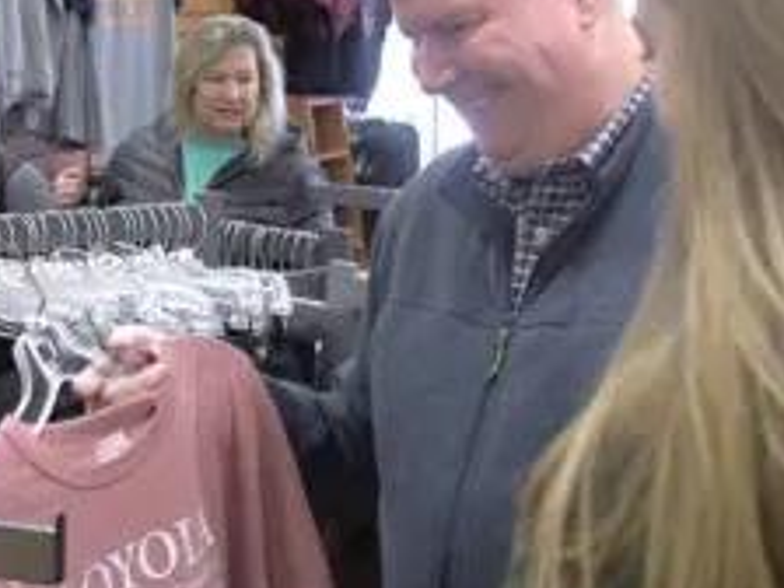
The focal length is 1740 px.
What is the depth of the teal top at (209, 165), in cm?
230.9
